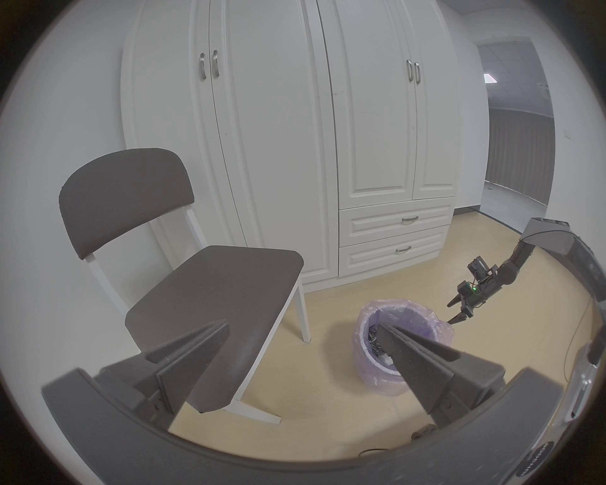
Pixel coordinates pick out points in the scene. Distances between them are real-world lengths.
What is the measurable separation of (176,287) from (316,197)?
547 millimetres

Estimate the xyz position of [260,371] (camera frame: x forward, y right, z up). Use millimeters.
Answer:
(524, -163, -496)

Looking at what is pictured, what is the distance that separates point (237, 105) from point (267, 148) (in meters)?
0.184

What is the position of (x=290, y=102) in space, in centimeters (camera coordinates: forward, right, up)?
(44.1, -3.9, 47.0)

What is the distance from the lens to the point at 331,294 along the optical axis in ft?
2.787

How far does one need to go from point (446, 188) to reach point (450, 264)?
53.5 centimetres

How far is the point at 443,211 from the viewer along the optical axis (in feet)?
2.527

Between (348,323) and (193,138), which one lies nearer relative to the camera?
(193,138)

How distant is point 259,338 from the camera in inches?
9.27

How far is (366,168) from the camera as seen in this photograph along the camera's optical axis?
59.8 cm

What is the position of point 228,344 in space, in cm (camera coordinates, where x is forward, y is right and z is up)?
(21.9, -11.6, -15.9)

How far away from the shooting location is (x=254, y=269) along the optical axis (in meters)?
0.384

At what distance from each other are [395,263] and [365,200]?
475 mm

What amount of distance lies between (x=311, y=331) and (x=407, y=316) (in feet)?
1.327

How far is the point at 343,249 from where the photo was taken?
2.506 feet

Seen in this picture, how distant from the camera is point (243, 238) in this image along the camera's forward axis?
0.649 meters

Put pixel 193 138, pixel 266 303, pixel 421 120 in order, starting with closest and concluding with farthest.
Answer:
pixel 266 303, pixel 193 138, pixel 421 120

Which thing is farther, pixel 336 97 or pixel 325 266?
pixel 325 266

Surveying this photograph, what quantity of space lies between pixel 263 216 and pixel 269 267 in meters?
0.294

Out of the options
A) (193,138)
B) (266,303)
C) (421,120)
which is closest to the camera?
(266,303)

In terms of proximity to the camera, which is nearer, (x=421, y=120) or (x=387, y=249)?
(x=421, y=120)

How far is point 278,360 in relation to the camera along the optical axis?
1.838 ft

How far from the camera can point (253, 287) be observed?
330 mm
